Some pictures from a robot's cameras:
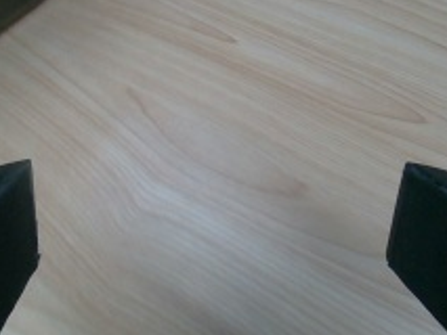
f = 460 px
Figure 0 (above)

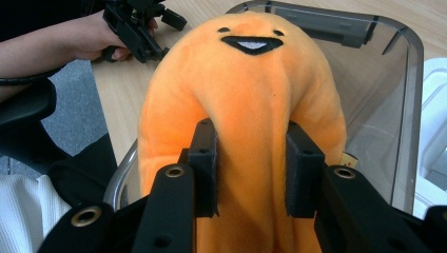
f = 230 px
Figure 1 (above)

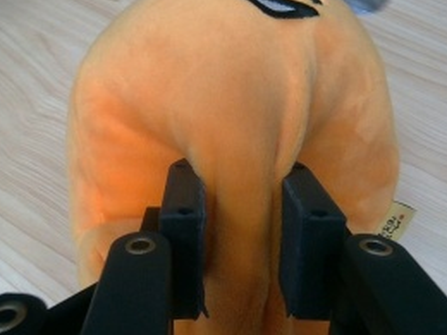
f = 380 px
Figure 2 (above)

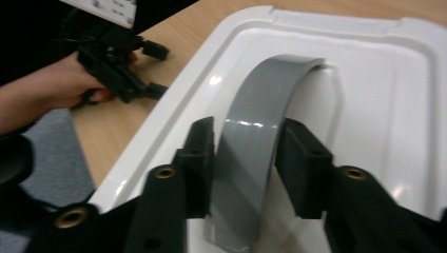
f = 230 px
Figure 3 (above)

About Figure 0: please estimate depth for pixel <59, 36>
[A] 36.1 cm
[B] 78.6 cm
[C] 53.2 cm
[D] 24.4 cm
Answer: [D]
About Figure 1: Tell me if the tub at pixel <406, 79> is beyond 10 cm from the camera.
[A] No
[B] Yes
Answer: [B]
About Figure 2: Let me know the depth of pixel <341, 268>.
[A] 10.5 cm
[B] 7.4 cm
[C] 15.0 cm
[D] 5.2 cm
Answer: [B]
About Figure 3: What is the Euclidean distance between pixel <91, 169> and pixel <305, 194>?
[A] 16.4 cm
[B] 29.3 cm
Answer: [B]
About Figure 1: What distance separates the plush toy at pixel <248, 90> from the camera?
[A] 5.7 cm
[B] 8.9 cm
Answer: [B]
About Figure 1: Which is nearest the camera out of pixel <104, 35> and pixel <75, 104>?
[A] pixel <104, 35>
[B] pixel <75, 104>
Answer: [A]
